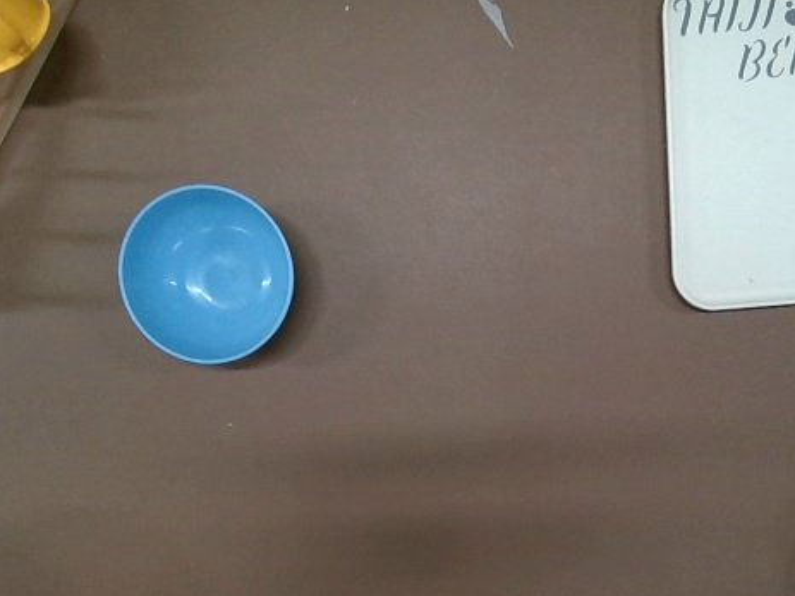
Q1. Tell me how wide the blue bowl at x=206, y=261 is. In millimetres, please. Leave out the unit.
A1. 131

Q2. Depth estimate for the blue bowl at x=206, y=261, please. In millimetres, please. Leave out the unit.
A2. 544

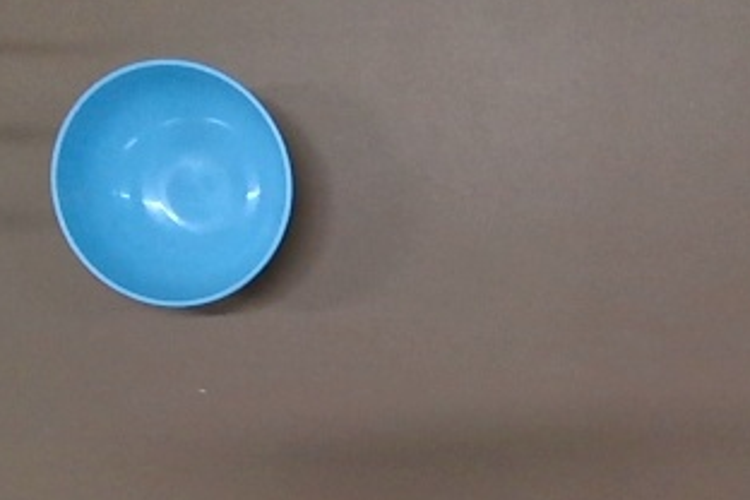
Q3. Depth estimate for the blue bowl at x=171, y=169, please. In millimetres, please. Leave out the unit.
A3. 552

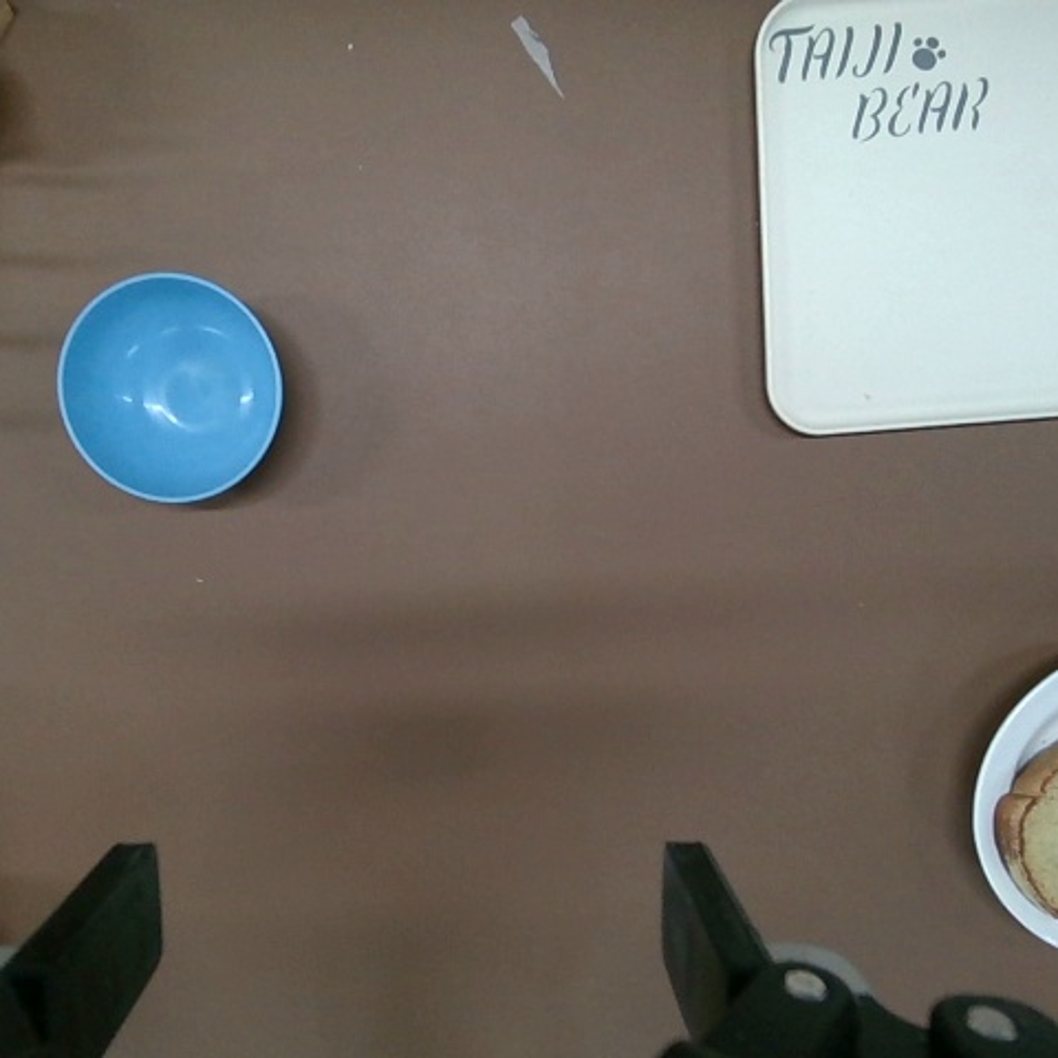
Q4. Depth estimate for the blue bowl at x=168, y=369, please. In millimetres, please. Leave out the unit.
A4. 544

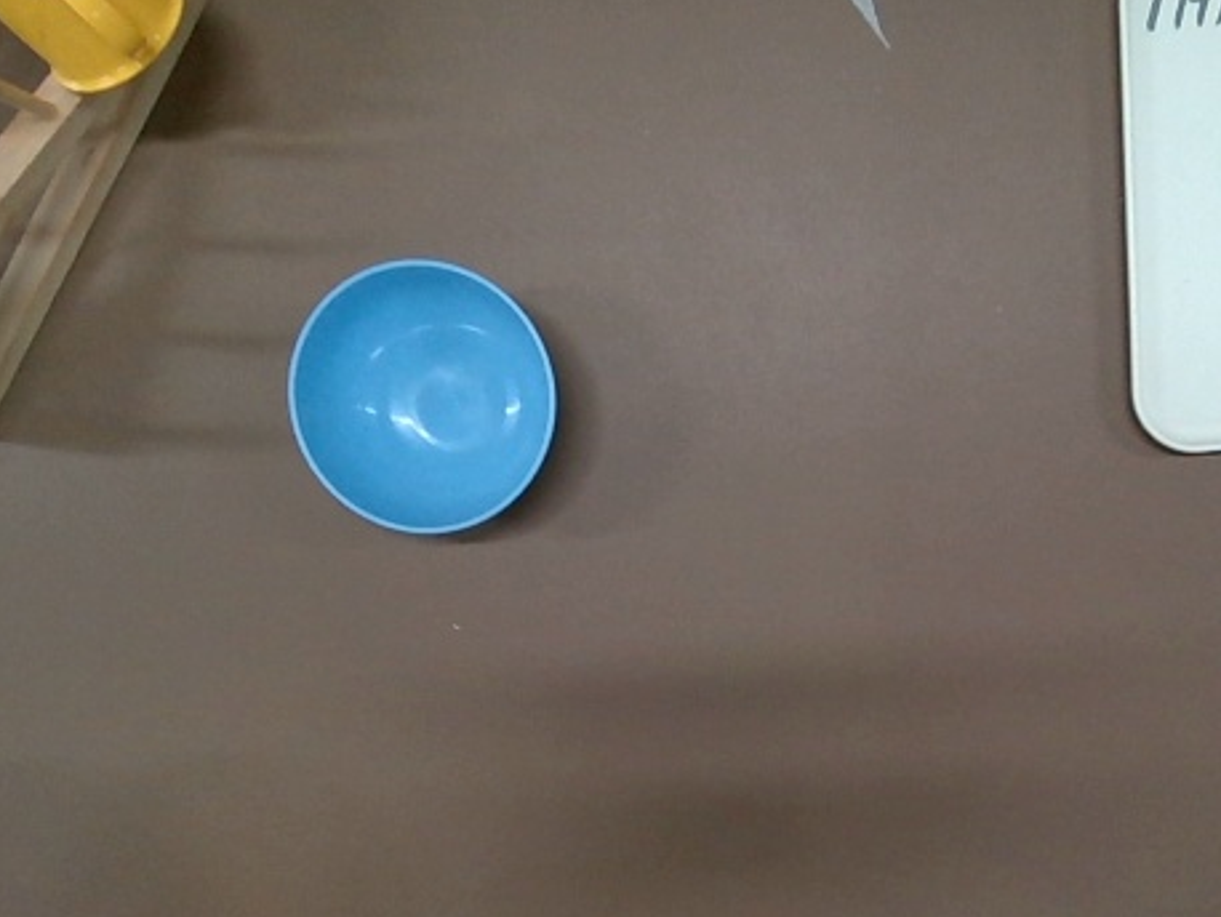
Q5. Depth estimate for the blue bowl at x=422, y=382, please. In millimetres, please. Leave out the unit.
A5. 553

